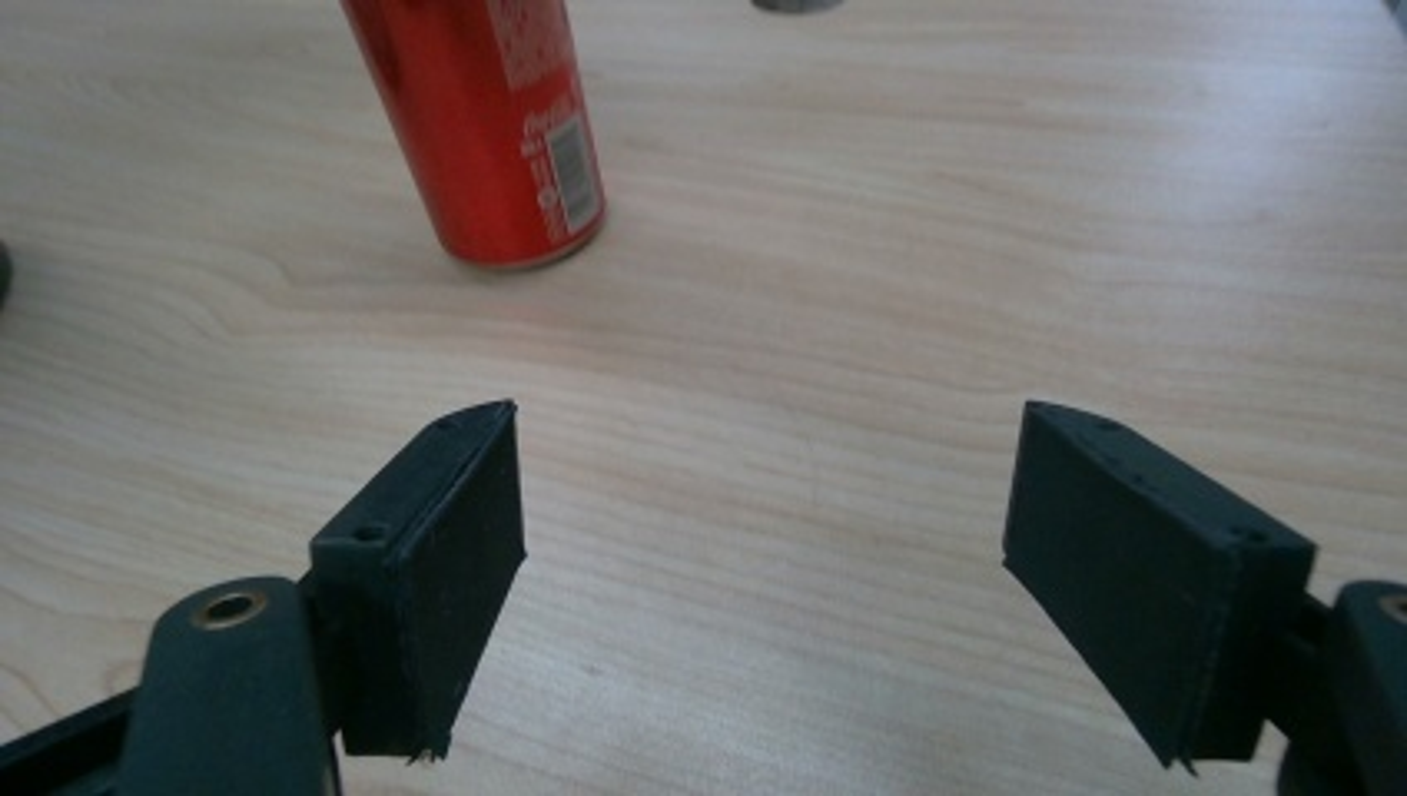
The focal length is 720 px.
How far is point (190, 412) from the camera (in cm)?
20.2
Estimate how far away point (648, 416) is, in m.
0.187
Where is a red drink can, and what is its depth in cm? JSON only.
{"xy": [482, 124], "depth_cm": 19.2}
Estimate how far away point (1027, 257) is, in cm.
21.5
